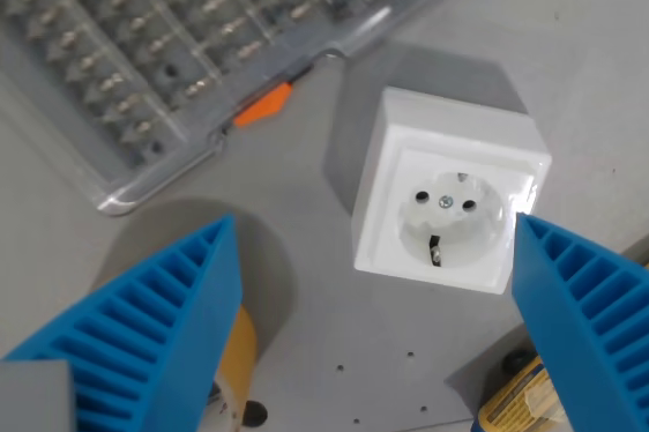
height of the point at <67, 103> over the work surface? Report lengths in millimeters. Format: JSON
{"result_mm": 17}

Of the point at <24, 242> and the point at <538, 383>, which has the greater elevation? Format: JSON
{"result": "point at <538, 383>"}

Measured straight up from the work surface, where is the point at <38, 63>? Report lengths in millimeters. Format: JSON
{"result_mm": 16}

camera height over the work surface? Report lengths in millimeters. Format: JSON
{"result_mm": 279}

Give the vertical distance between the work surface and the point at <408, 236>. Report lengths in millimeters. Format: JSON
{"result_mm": 43}

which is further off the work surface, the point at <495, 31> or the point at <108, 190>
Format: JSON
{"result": "point at <108, 190>"}

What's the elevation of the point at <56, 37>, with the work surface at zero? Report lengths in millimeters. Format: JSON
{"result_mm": 15}

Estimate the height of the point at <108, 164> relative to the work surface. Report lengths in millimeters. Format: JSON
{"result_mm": 18}

